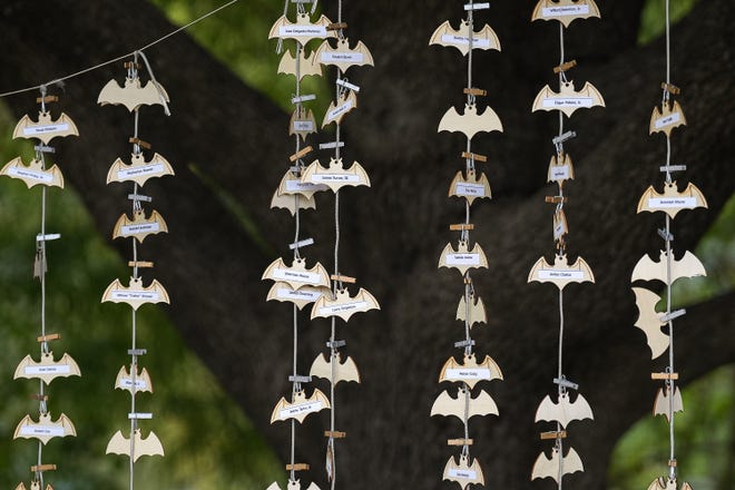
Question: I'm wondering how far the white paper label located at (568, 101) is from the spot at (585, 316). [metres] Tell me briefly.
Answer: Around 0.64 m, point to point.

Question: What depth does the camera see the white paper label located at (568, 101) at? [metres] Answer in a sentence.
Answer: It's roughly 2.26 m from the lens.

Question: Is the gap between the camera and the wooden bat cutout located at (568, 98) smaller than 3 m? Reply YES or NO.
Answer: YES.

Question: what depth is the spot at (621, 236) at
[metres] Tell me briefly.
Answer: Approximately 2.70 m.

Question: I want to know how far the spot at (267, 125) is from the camera. [metres] Tell me briefly.
Answer: 2.99 m from the camera.

Question: How far back from the lens is the spot at (585, 316)? [metres] Tell me briefly.
Answer: Roughly 2.80 m.

Question: What depth does the camera see the spot at (390, 229) at? [metres] Answer in a sentence.
Answer: That's 2.92 m.

